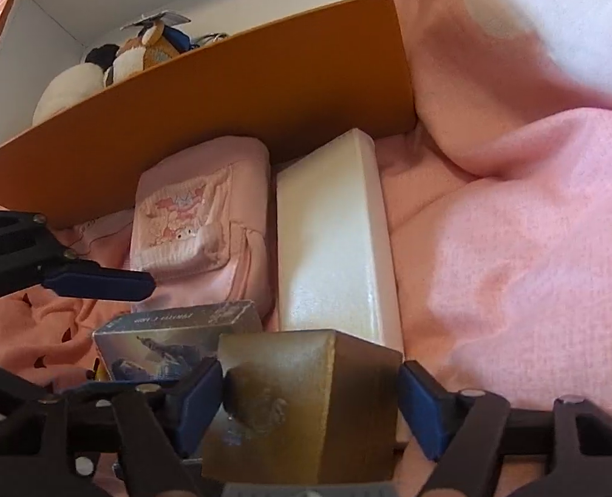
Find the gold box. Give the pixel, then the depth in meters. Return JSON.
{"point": [300, 413], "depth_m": 0.121}
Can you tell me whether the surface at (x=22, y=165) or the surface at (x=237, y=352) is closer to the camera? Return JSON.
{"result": "surface at (x=237, y=352)"}
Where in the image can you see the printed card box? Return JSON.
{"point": [175, 339]}
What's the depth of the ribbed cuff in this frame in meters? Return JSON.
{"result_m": null}
